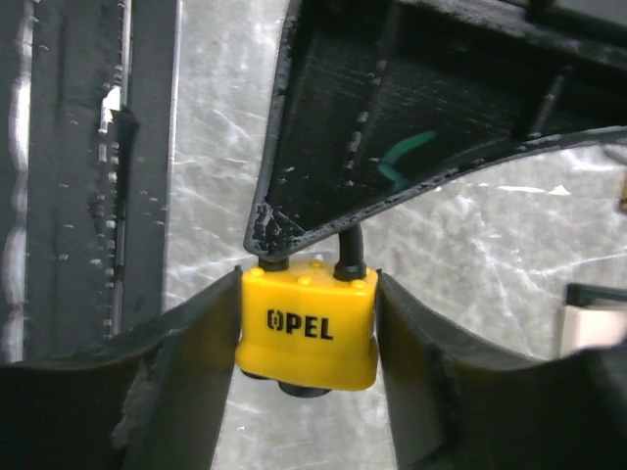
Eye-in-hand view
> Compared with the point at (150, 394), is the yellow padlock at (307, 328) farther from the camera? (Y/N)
Y.
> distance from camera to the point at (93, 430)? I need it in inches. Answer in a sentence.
The camera is separated from the point at (93, 430) by 2.3 in.
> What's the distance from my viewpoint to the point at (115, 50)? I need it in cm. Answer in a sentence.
From the lens, the point at (115, 50) is about 30.4 cm away.
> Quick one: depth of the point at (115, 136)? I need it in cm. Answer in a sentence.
The point at (115, 136) appears at a camera distance of 30.6 cm.
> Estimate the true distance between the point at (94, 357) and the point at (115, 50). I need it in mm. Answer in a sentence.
The 3D distance between the point at (94, 357) and the point at (115, 50) comes to 313 mm.
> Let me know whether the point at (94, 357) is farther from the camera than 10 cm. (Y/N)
N.
